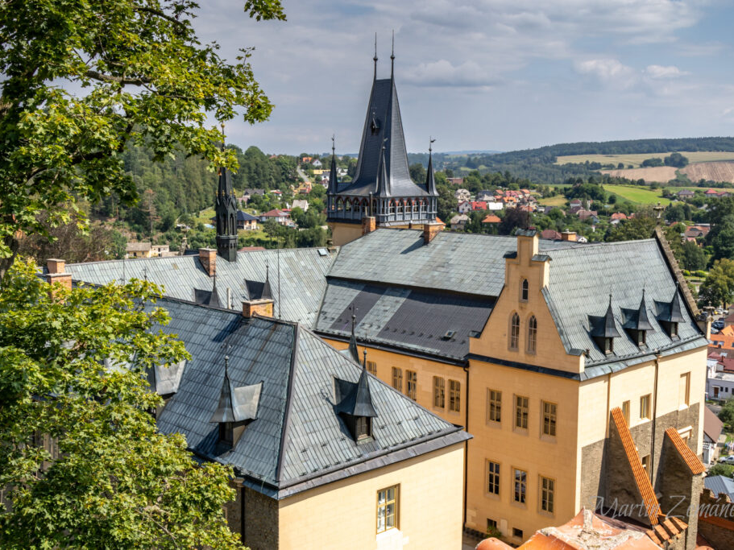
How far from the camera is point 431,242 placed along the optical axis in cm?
4358

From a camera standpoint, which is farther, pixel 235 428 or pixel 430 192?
pixel 430 192

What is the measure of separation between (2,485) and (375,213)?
37.6m

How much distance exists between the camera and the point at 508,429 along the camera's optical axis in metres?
33.0

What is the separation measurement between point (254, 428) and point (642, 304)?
19.1 meters

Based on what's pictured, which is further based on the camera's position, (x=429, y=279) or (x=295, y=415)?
(x=429, y=279)

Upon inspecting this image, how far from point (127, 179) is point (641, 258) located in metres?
29.4

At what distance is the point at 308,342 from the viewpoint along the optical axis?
25.4m

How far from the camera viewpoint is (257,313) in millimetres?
27864

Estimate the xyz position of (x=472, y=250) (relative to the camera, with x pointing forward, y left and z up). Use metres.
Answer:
(41.00, -5.74, 1.31)

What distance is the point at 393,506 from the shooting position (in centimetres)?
2393

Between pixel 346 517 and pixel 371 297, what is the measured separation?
817 inches

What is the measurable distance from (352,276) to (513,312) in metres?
14.0

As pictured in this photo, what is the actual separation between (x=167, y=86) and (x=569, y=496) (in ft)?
79.0

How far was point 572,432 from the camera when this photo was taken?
101 feet

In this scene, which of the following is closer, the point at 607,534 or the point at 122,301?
the point at 122,301

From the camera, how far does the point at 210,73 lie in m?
16.1

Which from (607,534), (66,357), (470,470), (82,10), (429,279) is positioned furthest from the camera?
(429,279)

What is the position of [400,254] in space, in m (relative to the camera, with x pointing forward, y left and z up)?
(44.21, -1.94, 1.18)

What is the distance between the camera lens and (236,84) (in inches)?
633

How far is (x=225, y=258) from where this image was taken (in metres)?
44.6

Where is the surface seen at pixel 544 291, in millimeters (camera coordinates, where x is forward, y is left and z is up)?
(31870, -7499, -682)

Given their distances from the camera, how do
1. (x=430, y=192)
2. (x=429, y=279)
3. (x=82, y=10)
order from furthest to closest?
(x=430, y=192) → (x=429, y=279) → (x=82, y=10)
